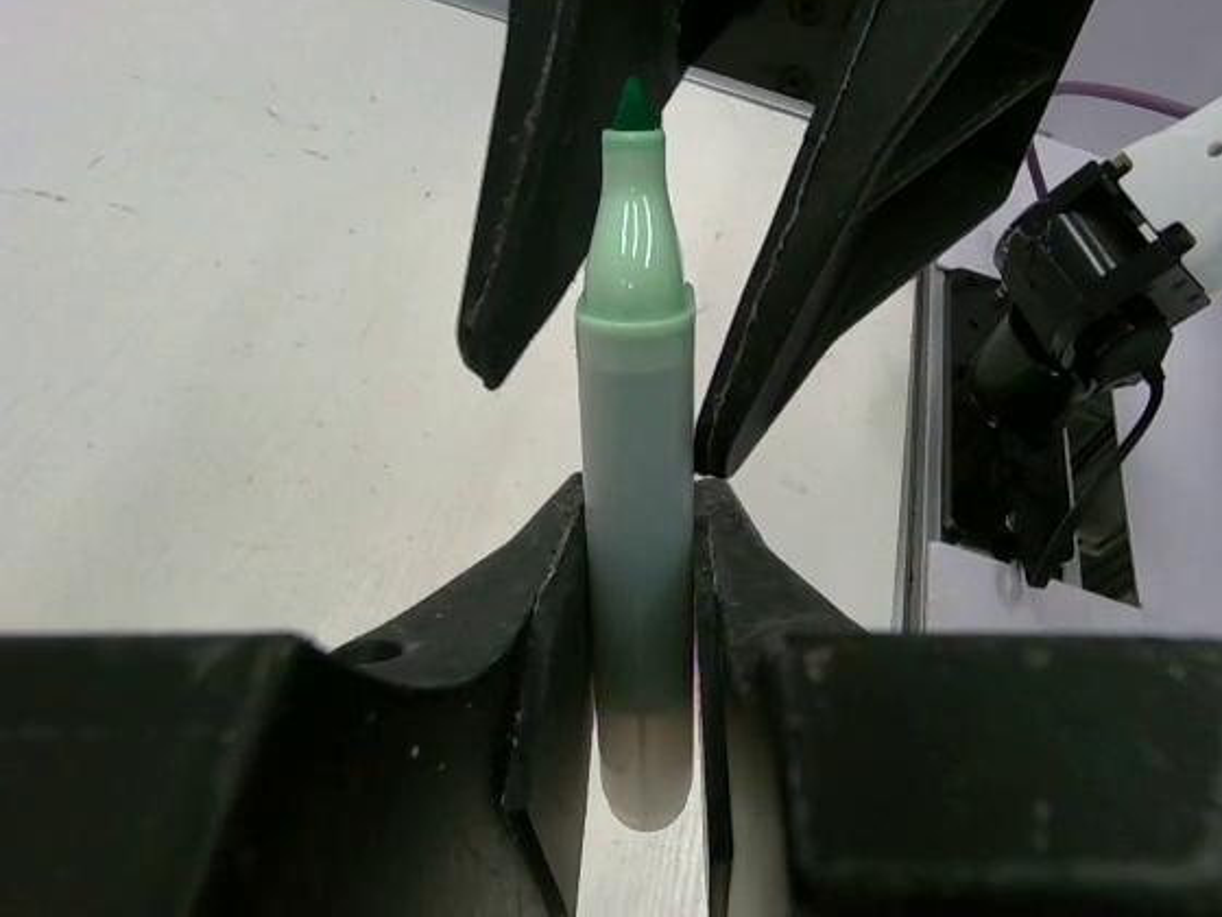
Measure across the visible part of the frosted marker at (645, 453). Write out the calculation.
Actual size ≈ 1.3 cm
Edge pixels: (583, 453), (690, 453)
Size in the image = 690 − 583 = 107 px
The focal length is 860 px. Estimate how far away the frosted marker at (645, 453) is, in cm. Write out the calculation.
Distance from the camera = focal length × actual size / size in the image = 860 × 1.3 / 107 = 10.4 cm
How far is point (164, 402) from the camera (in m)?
0.385
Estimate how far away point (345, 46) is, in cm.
55.9
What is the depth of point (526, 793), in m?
0.074
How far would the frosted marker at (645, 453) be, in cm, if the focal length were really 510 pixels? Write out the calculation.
Distance from the camera = focal length × actual size / size in the image = 510 × 1.3 / 107 = 6.2 cm
